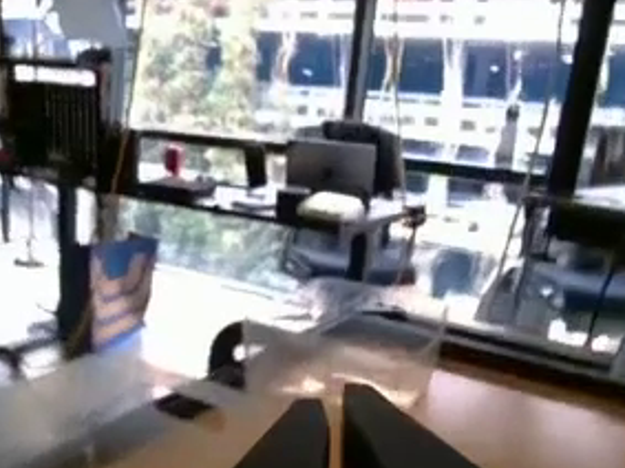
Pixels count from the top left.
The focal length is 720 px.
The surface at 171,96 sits three hundred ninety-six centimetres from the camera.
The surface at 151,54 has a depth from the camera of three hundred ninety-nine centimetres.
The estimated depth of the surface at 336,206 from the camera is two hundred twenty-seven centimetres.
